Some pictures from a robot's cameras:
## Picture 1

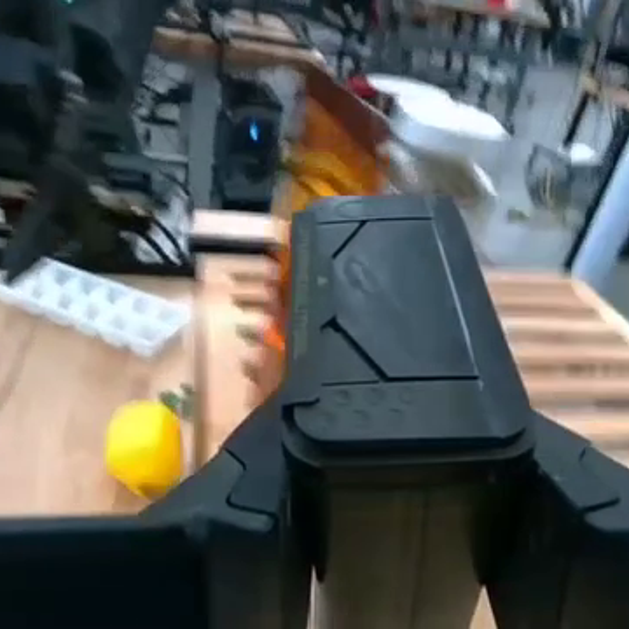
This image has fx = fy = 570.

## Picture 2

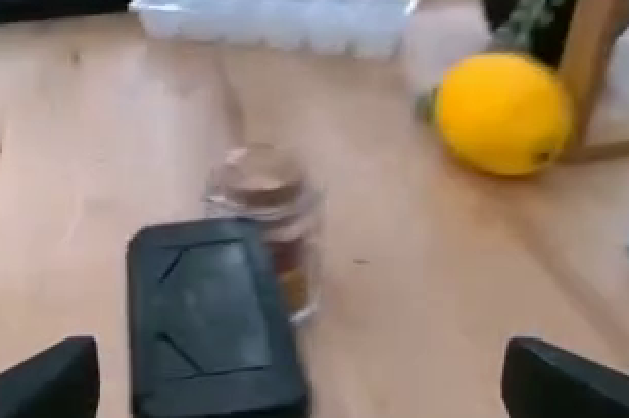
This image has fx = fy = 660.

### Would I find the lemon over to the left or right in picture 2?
right

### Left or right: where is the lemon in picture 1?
left

